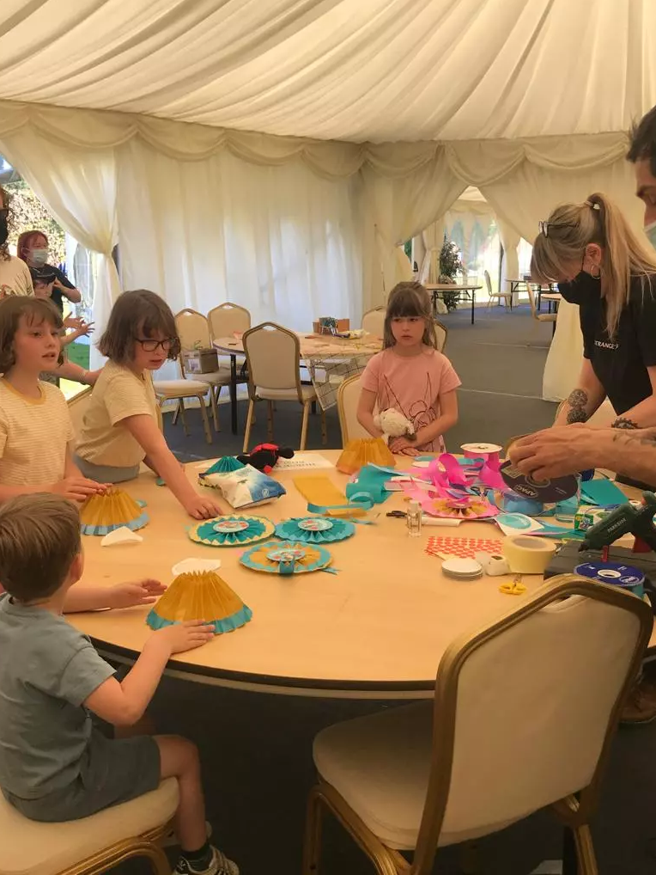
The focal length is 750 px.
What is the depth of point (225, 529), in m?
2.027
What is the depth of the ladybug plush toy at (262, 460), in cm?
261.7
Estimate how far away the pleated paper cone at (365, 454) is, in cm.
261.9
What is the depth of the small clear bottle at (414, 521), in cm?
204.1
